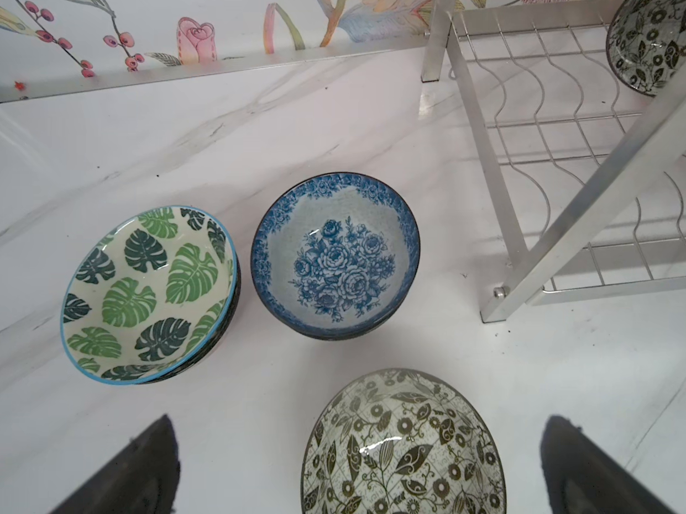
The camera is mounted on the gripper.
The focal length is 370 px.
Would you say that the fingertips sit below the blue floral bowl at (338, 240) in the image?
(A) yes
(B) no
A
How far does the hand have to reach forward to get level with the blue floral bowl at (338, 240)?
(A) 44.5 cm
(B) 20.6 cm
B
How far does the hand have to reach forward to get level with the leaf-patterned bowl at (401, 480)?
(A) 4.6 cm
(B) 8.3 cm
B
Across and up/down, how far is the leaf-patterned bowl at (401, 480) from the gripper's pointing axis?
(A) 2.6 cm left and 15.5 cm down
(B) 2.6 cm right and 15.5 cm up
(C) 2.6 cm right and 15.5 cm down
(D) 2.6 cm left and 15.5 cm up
C
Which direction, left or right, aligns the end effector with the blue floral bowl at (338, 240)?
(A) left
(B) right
A
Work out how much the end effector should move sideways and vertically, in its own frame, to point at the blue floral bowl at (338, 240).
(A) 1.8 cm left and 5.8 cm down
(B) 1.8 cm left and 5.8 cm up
A
